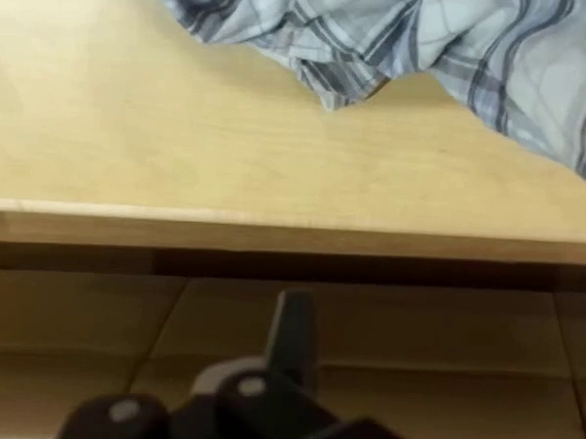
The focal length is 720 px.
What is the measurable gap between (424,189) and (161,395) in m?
0.478

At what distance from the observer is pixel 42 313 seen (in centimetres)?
111.8

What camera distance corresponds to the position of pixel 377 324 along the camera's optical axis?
105.3 cm

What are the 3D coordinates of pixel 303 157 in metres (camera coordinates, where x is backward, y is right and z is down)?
(-0.671, 0.011, -0.057)

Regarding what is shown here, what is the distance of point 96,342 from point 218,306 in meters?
0.179

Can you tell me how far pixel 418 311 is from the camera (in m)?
1.072

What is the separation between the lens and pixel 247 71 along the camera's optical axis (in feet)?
2.111

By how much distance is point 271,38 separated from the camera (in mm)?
505

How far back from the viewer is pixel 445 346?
997 mm

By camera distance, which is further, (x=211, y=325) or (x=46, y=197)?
(x=211, y=325)

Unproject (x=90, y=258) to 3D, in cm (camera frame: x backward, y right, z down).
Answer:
(-130.2, -34.8, 7.0)

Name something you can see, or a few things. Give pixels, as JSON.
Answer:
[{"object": "plaid cloth", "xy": [532, 29]}]

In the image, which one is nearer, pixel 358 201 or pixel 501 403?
pixel 358 201

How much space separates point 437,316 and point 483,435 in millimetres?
239

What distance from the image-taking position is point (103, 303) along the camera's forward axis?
1135mm

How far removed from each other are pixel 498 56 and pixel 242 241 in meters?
0.943

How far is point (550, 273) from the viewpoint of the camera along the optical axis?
1.152 metres
